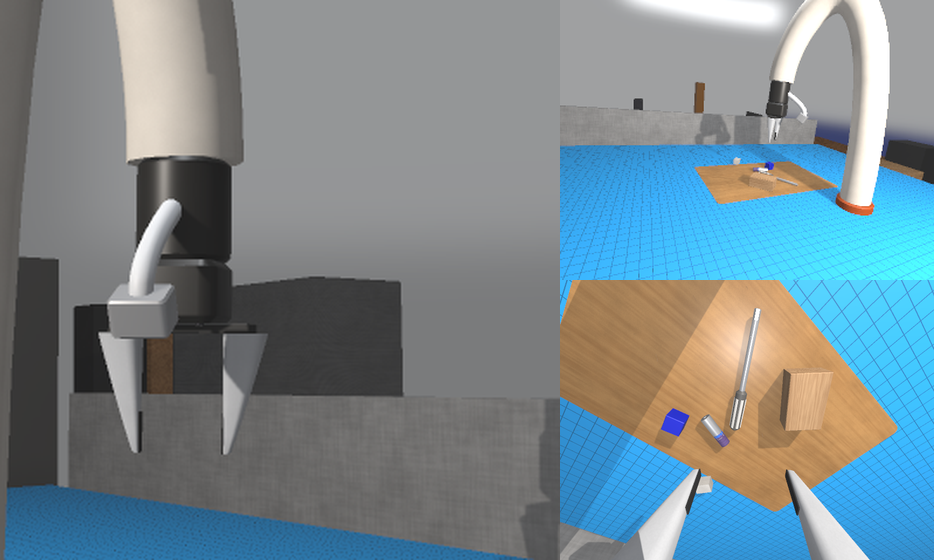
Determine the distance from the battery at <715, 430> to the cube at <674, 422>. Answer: about 5.1cm
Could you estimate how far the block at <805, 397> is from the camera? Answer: about 17.5cm
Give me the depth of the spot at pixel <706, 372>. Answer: about 18.8cm
